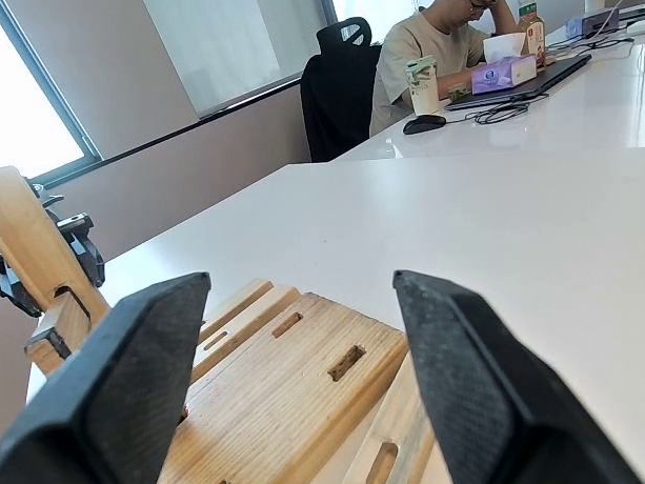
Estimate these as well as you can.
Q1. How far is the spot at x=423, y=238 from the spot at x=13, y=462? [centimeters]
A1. 41.8 cm

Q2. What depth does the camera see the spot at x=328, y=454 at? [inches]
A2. 8.1 in

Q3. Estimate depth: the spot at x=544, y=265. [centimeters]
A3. 31.2 cm

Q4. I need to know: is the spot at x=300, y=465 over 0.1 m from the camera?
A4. yes

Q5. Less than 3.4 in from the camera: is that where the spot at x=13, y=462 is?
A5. yes

